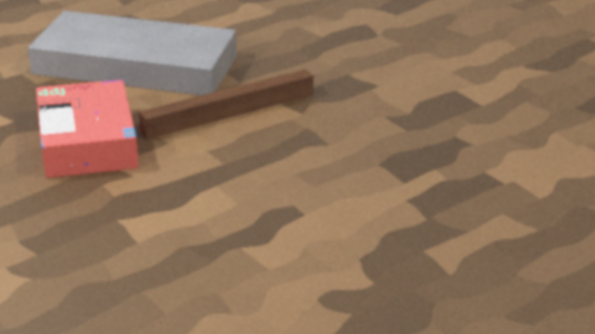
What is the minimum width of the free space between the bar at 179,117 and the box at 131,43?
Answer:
0.024 m
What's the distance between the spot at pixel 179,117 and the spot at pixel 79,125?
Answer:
0.086 m
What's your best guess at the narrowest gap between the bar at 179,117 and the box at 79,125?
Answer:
0.008 m
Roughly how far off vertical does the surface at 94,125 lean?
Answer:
90°
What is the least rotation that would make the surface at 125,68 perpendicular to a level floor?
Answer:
0°
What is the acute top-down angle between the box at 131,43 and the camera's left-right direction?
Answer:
12°
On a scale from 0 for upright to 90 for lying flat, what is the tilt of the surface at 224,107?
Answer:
1°
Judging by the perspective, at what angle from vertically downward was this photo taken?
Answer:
58°
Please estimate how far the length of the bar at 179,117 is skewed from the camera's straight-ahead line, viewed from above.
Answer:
58°
